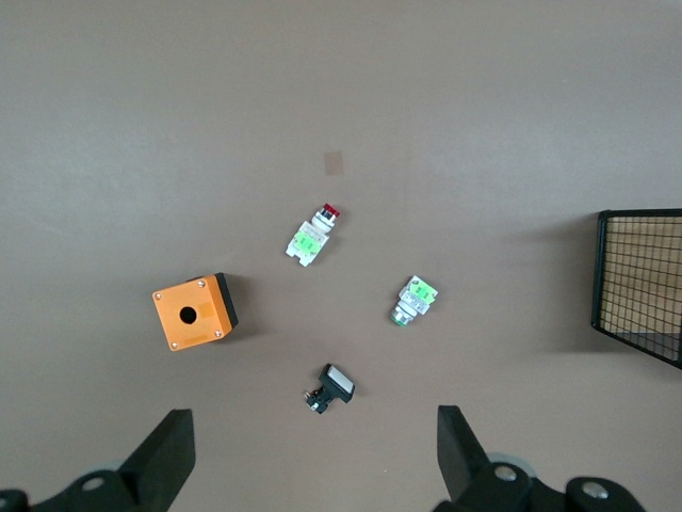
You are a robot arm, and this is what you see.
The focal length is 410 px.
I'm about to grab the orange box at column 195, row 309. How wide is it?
Side to side, the width of the orange box at column 195, row 309 is about 3.5 inches.
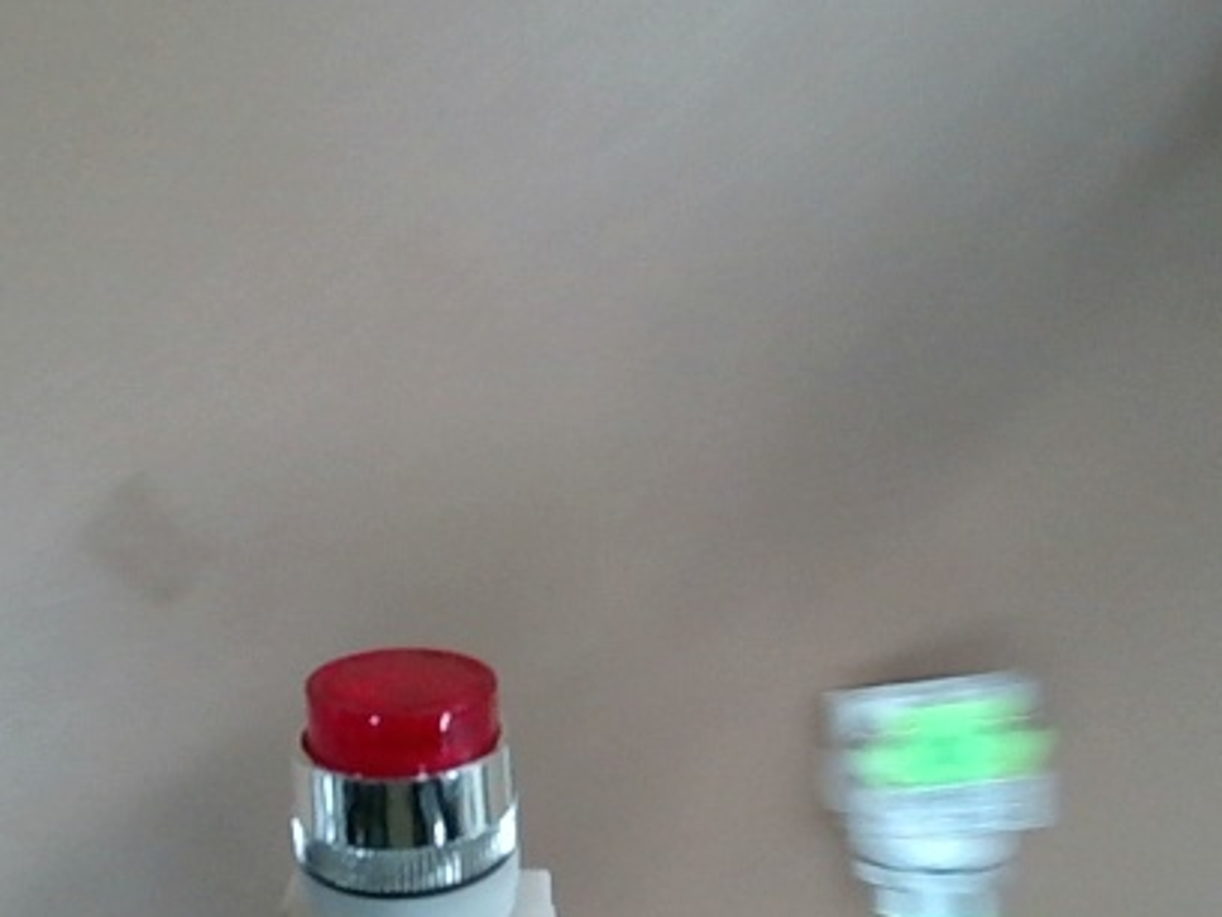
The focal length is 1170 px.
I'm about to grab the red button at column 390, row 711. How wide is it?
Side to side, the width of the red button at column 390, row 711 is about 0.9 inches.
